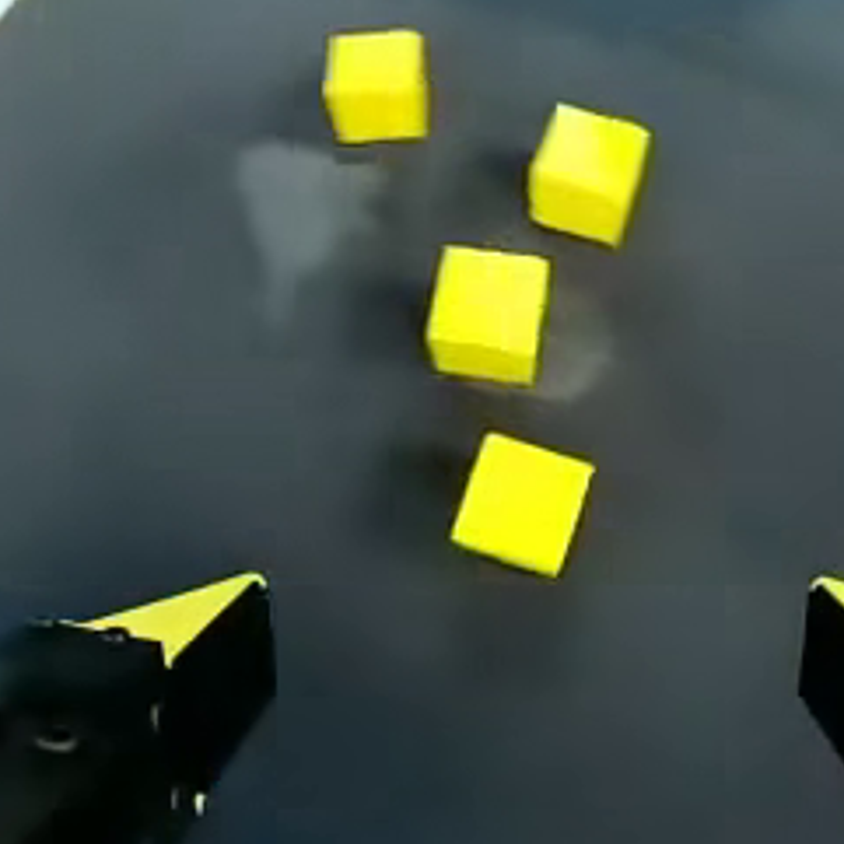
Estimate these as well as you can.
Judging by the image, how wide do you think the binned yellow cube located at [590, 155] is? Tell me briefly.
The real-world width of the binned yellow cube located at [590, 155] is close to 1.3 inches.

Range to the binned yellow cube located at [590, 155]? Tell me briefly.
Along the camera's viewing axis, the binned yellow cube located at [590, 155] is 9.2 inches out.

